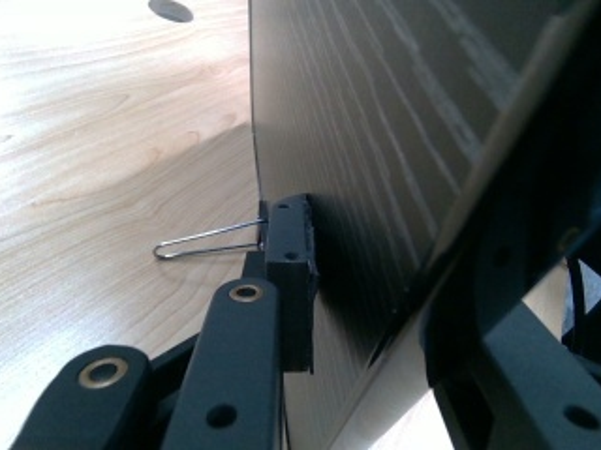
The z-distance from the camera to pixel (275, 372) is 5.8 centimetres.
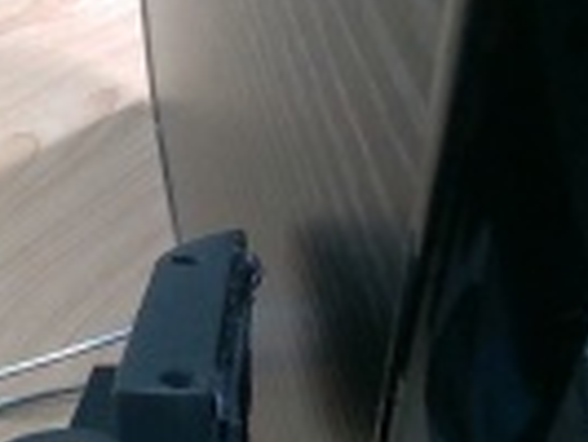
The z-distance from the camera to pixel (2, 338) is 28.9 centimetres.
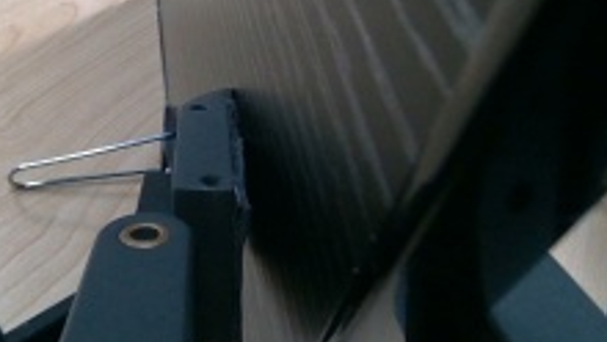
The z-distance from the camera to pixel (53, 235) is 23.7 centimetres.
